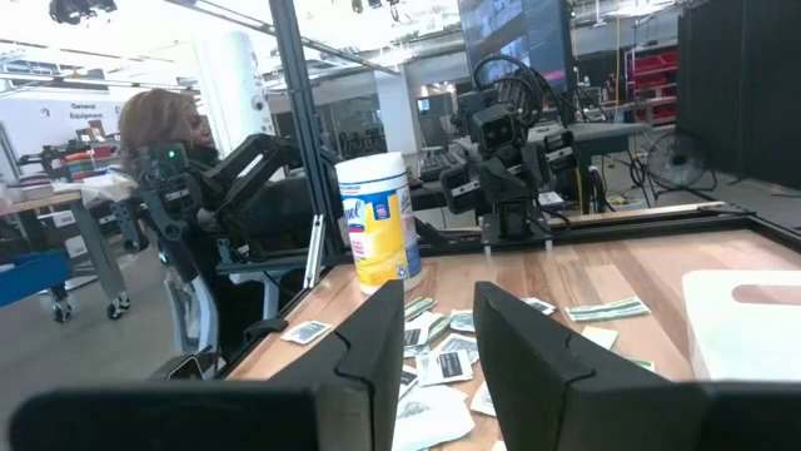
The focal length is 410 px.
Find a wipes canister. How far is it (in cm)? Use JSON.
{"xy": [381, 219], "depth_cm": 57.6}
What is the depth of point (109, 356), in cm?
250.3
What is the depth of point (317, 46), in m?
4.953
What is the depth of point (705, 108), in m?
3.782
